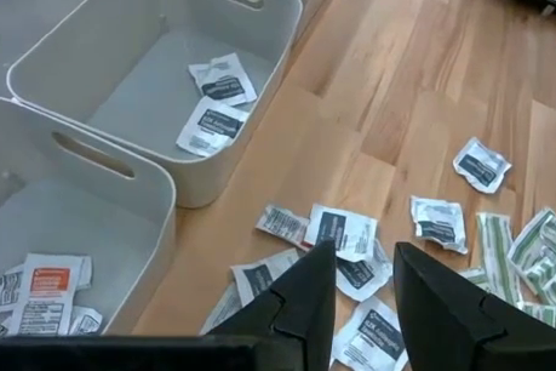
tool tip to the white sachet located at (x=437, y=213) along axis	9.1 inches
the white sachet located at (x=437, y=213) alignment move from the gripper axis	3.2 inches right / 3.1 inches down
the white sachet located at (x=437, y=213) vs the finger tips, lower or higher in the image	higher
